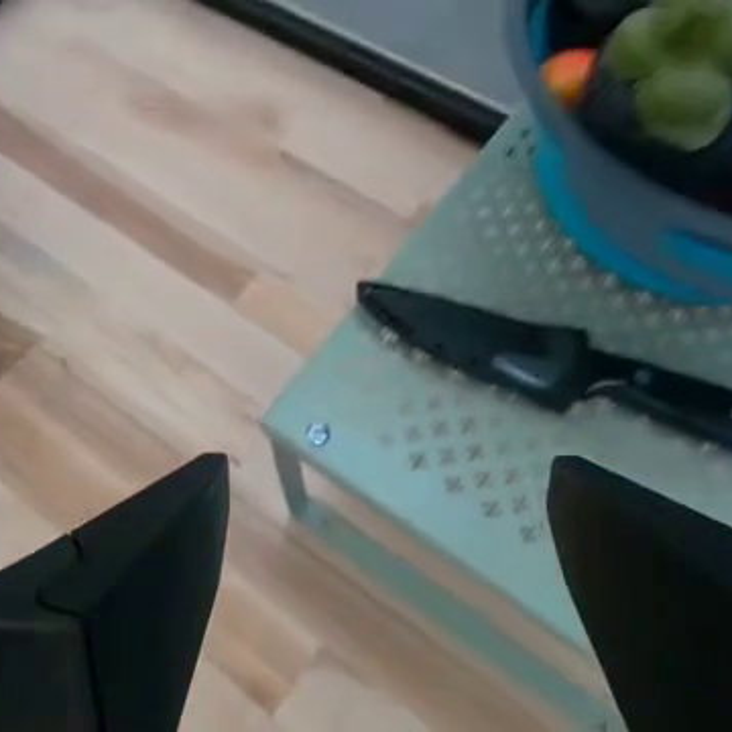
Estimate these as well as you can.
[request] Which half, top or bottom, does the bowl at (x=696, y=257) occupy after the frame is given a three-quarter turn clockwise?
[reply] top
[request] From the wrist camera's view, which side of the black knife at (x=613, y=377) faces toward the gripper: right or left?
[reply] left
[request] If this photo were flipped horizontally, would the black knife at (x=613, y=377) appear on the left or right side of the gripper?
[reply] left
